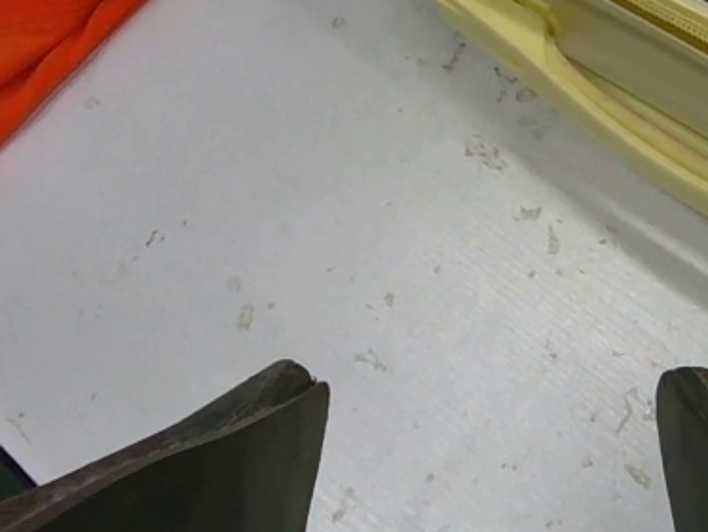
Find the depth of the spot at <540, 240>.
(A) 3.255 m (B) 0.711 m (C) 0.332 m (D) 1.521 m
C
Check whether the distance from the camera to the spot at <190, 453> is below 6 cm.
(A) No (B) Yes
A
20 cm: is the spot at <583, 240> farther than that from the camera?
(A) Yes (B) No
A
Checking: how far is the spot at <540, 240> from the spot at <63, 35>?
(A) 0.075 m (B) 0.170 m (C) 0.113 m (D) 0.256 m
D
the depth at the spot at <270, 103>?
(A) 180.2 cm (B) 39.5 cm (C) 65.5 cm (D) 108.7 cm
B
